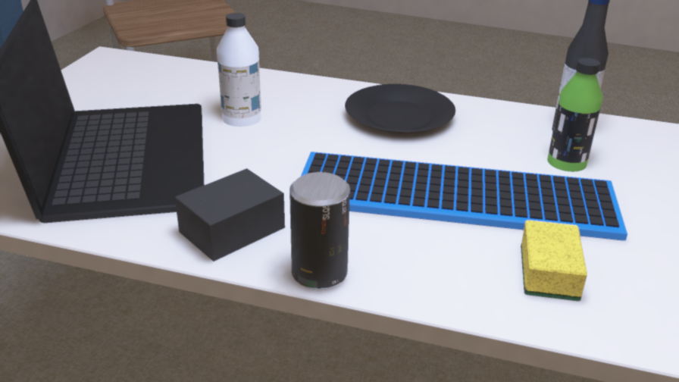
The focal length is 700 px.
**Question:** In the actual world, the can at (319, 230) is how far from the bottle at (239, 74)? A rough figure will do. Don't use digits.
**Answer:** forty-three centimetres

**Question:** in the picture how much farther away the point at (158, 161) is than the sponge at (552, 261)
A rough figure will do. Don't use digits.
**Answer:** twenty-three centimetres

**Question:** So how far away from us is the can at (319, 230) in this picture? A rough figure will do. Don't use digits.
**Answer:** seventy-six centimetres

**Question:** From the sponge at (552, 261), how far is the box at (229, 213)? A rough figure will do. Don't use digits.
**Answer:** thirty-eight centimetres

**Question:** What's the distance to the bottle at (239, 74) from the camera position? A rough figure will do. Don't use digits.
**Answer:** one hundred ten centimetres

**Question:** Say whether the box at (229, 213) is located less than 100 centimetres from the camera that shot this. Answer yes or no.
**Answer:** yes

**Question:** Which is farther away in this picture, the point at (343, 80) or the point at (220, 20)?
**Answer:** the point at (220, 20)

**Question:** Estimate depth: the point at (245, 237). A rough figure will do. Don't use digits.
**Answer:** eighty-six centimetres

